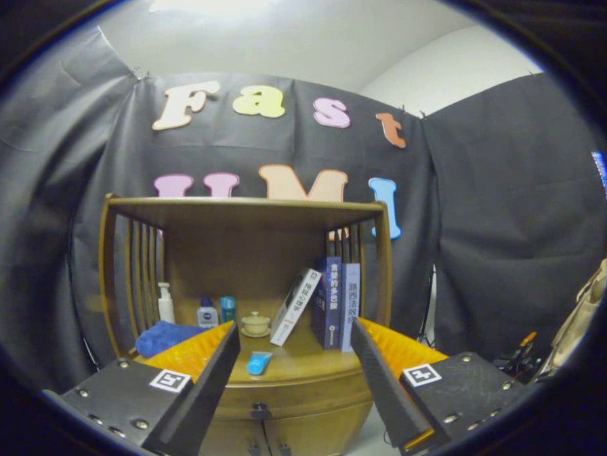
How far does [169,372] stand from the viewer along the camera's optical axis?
0.191ft

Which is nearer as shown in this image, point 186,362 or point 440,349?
point 186,362

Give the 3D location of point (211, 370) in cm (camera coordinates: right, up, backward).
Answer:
(-4.1, -7.4, -7.4)

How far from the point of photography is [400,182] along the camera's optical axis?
104.6 centimetres

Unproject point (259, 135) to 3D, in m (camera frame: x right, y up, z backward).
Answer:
(-0.181, 0.447, -0.843)

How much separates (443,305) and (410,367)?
122.6 cm

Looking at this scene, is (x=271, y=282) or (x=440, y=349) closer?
(x=271, y=282)

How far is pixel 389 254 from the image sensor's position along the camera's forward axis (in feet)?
1.37

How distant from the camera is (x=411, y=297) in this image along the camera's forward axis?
94.4cm

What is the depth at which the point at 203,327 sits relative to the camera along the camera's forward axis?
50.1cm

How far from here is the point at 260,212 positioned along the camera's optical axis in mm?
442

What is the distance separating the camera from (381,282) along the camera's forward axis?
425 mm

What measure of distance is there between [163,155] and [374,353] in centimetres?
93.3

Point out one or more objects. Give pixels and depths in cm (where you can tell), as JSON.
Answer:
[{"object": "closed drawer", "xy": [297, 400]}, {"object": "blue tube", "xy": [258, 362], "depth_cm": 36.1}, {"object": "countertop", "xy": [310, 366], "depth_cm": 38.6}]

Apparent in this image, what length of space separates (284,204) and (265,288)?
0.40 meters

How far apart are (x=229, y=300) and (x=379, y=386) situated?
0.56 meters

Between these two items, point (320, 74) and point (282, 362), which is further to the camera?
point (320, 74)

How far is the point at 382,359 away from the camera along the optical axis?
8.3 centimetres
